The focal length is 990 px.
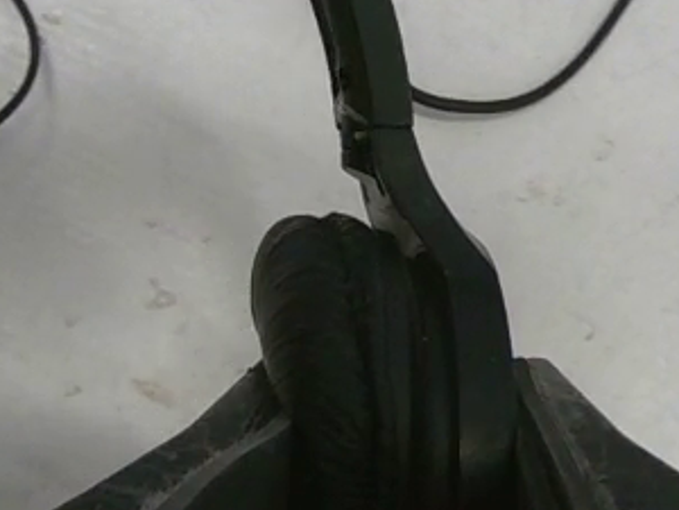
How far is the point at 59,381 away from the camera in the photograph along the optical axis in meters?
0.25

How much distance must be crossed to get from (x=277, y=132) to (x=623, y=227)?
10.3cm

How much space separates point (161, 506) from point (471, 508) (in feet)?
0.14

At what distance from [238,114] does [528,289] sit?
0.09 metres

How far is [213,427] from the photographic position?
113 millimetres

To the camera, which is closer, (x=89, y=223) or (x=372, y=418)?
(x=372, y=418)

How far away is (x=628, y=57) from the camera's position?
28.7 centimetres

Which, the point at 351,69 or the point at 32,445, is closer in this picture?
the point at 351,69

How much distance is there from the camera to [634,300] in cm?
27.9

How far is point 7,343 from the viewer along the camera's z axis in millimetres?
246

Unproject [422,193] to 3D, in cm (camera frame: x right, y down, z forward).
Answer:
(1.2, -0.8, 13.2)

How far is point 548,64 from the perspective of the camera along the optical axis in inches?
11.09

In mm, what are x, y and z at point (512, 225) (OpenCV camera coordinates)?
(49, -8, 274)

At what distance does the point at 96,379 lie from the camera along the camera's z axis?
0.25 m

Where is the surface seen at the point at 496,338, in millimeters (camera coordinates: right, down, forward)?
(20, 10, 122)

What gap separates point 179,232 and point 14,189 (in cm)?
4.1

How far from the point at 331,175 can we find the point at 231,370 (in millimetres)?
58

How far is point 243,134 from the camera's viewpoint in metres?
0.26

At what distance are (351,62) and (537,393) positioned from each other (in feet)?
0.17

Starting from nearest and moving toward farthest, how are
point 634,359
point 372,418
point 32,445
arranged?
point 372,418
point 32,445
point 634,359

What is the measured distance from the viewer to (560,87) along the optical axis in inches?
11.08

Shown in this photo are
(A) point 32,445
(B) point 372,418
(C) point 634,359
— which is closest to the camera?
(B) point 372,418
